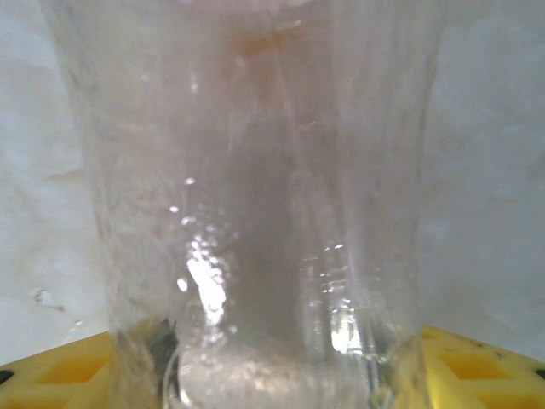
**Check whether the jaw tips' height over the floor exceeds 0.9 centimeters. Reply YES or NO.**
YES

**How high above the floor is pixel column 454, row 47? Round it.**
About 0 centimeters

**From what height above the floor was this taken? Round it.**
About 11 centimeters

